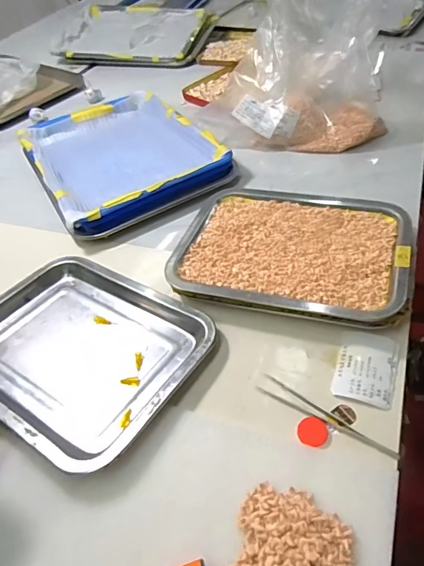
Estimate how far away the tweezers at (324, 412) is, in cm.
37.1
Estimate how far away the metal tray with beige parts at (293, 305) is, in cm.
49.9
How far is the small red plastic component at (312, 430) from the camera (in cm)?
36.2
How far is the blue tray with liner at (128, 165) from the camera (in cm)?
69.0
